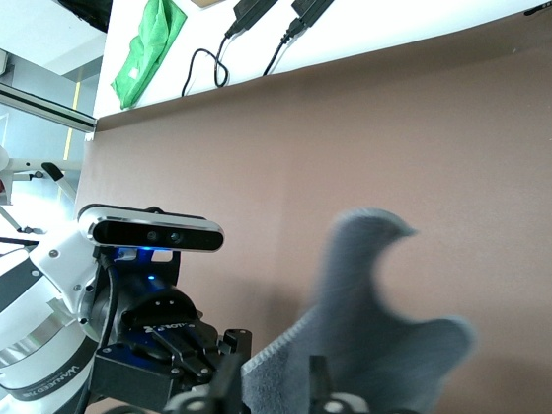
<question>how much to nudge the hand left or right for the towel at (377, 327)
(in inches) Tell me briefly.</question>
<answer>About 2.1 inches right.</answer>
<question>What's the approach-axis offset to the towel at (377, 327) from the fingertips, in inches? Tell me briefly.</question>
<answer>About 1.7 inches.</answer>
